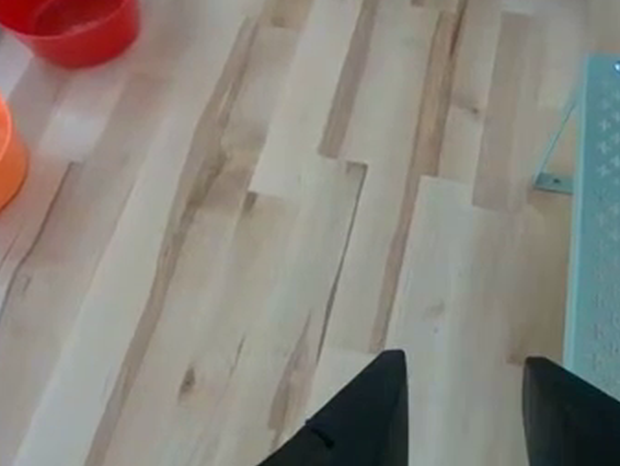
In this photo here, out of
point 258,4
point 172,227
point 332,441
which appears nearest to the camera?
point 332,441

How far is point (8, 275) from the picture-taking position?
0.478m

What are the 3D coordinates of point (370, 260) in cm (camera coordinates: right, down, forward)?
(4.7, 2.1, 45.1)

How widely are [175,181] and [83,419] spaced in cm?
18.9

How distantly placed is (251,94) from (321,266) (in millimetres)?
173

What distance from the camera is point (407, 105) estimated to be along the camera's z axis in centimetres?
51.4

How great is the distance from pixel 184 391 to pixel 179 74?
0.911 ft

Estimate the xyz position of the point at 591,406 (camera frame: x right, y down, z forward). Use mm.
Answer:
(39, 24, 76)

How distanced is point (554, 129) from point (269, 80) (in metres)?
0.250

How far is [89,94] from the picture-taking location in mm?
550

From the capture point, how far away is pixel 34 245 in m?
0.487

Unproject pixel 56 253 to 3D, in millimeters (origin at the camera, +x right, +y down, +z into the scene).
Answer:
(-185, 16, 482)

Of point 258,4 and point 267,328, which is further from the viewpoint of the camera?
point 258,4

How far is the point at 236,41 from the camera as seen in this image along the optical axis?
565 millimetres

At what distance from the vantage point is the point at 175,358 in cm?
43.3

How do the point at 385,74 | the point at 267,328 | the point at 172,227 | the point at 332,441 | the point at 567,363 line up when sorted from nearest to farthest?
the point at 332,441
the point at 567,363
the point at 267,328
the point at 172,227
the point at 385,74

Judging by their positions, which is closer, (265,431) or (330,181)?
(265,431)

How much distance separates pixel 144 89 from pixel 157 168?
0.082 meters

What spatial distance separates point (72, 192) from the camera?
50.6cm

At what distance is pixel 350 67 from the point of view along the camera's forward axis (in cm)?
53.9

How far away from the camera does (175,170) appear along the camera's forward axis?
50.6cm

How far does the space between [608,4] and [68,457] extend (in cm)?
59.2

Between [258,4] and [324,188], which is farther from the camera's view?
[258,4]
